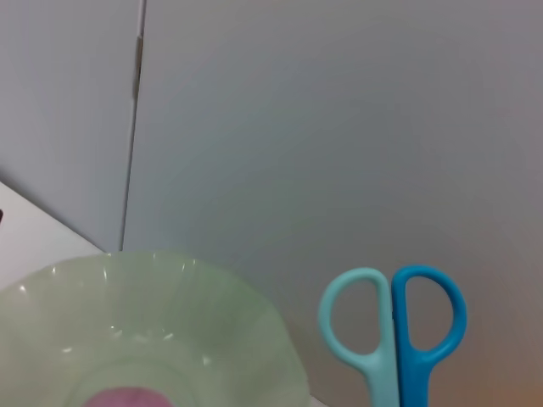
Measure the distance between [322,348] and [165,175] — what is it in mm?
180

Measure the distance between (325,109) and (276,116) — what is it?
0.121ft

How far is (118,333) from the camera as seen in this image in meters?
0.404

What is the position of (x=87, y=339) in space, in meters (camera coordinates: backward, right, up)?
(-0.393, -0.143, -0.102)

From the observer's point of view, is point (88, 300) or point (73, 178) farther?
point (73, 178)

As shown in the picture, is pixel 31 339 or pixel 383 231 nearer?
pixel 383 231

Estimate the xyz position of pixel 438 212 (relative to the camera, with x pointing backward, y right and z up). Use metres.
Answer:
(-0.295, 0.092, -0.004)

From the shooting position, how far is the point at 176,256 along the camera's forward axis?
1.361 ft

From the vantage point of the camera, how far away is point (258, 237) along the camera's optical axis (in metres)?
0.377

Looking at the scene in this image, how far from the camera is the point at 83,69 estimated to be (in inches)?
16.77

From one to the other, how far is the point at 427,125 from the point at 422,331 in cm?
13.3

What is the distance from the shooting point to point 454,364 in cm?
32.5

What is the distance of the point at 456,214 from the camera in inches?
11.38

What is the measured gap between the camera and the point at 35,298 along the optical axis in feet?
1.229

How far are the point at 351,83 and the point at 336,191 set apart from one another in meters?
0.068

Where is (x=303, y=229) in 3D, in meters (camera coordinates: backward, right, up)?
(-0.352, 0.018, -0.017)

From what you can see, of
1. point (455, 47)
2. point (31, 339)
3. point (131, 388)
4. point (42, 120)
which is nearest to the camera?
point (455, 47)

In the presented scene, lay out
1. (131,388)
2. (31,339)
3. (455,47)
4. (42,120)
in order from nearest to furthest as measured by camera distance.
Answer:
(455,47) < (131,388) < (31,339) < (42,120)

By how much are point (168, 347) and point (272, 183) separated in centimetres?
15.9

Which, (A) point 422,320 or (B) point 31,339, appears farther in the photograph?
(B) point 31,339

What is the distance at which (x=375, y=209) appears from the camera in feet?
1.036

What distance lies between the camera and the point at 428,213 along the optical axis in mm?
298

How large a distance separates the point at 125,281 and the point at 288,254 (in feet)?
0.450
